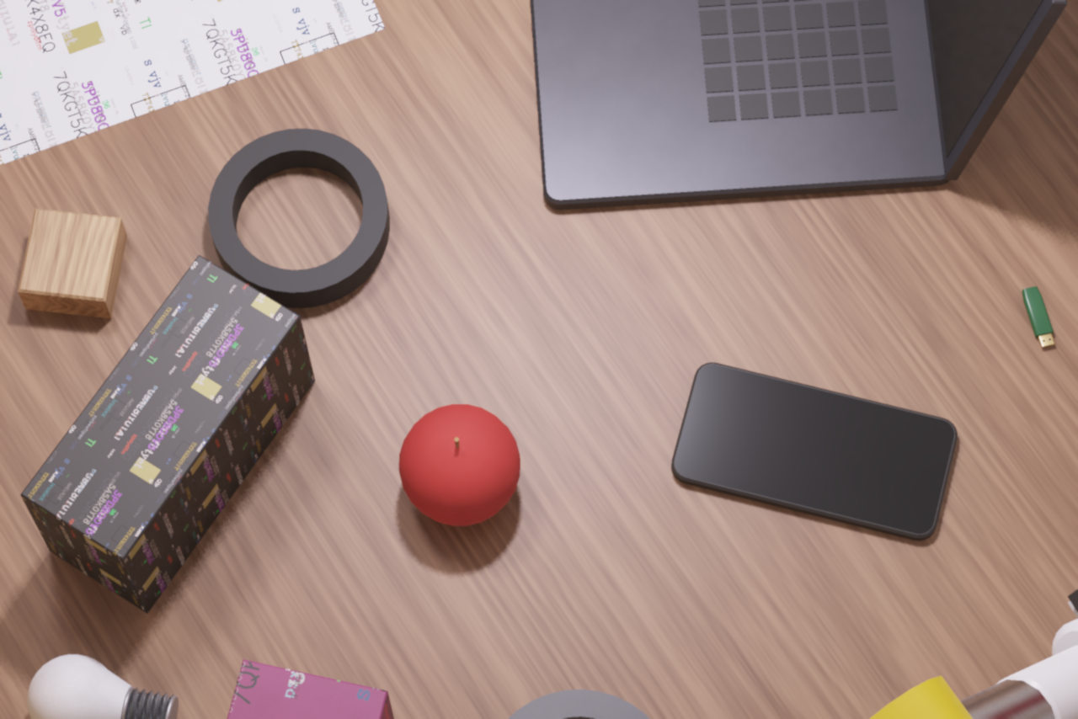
1. What depth does the camera see the phone at pixel (814,451) at? Report lengths in m. No need to be exact.
1.8 m
2. Estimate, in the real 3D scene, the distance from the box at pixel (171,434) to the phone at pixel (814,451). Report lengths in m. No need to be exact.
0.4 m
3. Estimate the camera's range to the box at pixel (171,434). Report lengths in m. No need to be exact.
1.7 m
4. Checking: how far is the plug at pixel (1038,316) from point (127,551)? Report lengths in m. No need to be exact.
0.5 m
5. At what distance from the camera does the plug at pixel (1038,316) appear? Report lengths in m. No need to be exact.
1.8 m
6. how far away is point (680,66) from the camera in this shot
Report lengths in m. No need to be exact.
1.9 m
7. the camera and point (127,551) more than 3 m apart? Return a boolean.
False
8. From point (979,117), how far is point (68,267)? Report lengths in m. No need to be exact.
0.5 m
